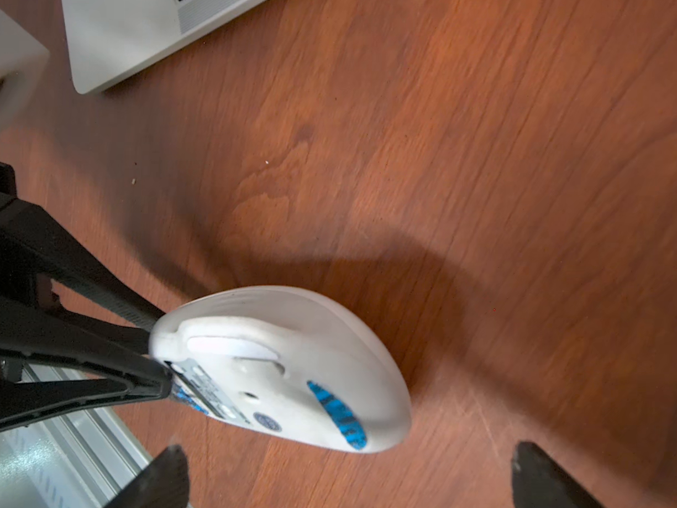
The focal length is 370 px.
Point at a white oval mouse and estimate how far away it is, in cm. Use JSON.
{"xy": [301, 367], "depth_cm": 11.5}
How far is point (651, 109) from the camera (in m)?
0.099
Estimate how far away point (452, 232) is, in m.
0.127
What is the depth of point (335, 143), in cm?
14.6
